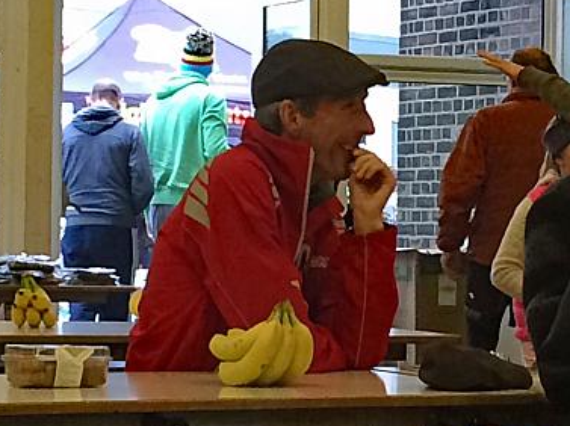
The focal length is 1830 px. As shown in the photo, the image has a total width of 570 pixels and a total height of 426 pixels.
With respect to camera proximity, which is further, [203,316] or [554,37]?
[554,37]

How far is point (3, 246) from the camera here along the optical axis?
30.7ft

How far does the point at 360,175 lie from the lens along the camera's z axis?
4173mm

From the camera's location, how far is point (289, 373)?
3672 mm

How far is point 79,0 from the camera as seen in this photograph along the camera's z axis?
960 centimetres

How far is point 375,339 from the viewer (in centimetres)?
418

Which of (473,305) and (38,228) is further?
(38,228)

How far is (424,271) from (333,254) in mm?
5172

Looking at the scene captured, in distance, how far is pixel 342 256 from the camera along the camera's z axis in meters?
4.15

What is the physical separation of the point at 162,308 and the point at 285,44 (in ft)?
2.23

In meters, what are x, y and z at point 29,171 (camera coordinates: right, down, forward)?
(-1.30, -0.21, 9.32)

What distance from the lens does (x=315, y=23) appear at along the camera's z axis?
999 cm

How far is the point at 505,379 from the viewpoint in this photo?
3.65 metres

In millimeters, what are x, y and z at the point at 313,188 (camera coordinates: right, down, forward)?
(64, -56, 4070)

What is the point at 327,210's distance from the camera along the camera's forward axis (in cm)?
411

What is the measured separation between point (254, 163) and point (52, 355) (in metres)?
0.65

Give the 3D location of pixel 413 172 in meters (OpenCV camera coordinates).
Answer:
(0.72, -0.23, 10.26)

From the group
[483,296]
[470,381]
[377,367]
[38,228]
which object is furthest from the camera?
[38,228]

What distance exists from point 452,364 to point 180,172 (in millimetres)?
5909

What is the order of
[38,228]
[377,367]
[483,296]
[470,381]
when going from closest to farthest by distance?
[470,381]
[377,367]
[483,296]
[38,228]

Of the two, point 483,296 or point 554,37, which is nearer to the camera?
point 483,296

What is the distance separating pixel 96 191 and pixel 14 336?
13.4 feet

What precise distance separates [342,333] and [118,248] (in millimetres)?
5431
